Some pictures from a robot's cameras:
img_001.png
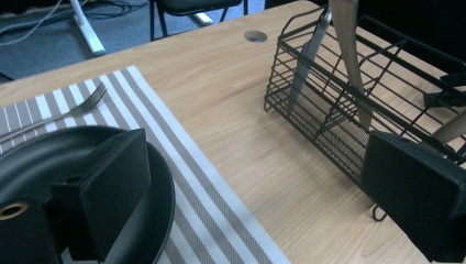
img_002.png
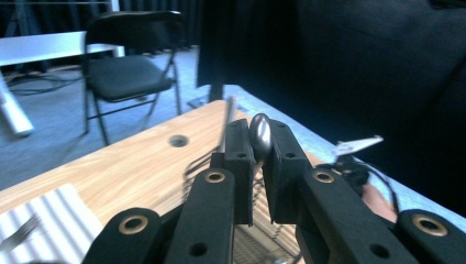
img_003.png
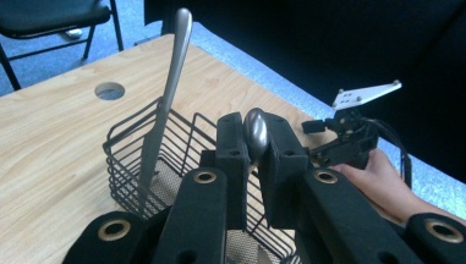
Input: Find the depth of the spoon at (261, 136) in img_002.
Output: The spoon at (261, 136) in img_002 has a depth from the camera of 3.6 inches.
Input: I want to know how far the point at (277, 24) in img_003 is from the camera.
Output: The point at (277, 24) in img_003 appears at a camera distance of 52.2 inches.
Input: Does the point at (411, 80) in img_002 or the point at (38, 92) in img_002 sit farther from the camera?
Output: Between the point at (411, 80) in img_002 and the point at (38, 92) in img_002, the one lying at greater depth is the point at (38, 92) in img_002.
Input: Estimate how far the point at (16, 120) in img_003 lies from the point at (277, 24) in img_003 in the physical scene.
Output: The Euclidean distance from the point at (277, 24) in img_003 to the point at (16, 120) in img_003 measures 47.7 inches.
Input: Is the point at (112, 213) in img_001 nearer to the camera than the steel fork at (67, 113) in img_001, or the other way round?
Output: In the depth comparison of the steel fork at (67, 113) in img_001 and the point at (112, 213) in img_001, the closer one is the point at (112, 213) in img_001.
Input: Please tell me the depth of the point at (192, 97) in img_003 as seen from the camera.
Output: The point at (192, 97) in img_003 is at a depth of 19.7 inches.
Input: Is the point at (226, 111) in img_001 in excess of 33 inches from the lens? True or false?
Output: false
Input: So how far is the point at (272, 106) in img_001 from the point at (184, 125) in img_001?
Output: The point at (272, 106) in img_001 and the point at (184, 125) in img_001 are 5.0 inches apart.
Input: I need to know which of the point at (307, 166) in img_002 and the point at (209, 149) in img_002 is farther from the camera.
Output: Comparing the point at (307, 166) in img_002 with the point at (209, 149) in img_002, the object at greater depth is the point at (209, 149) in img_002.
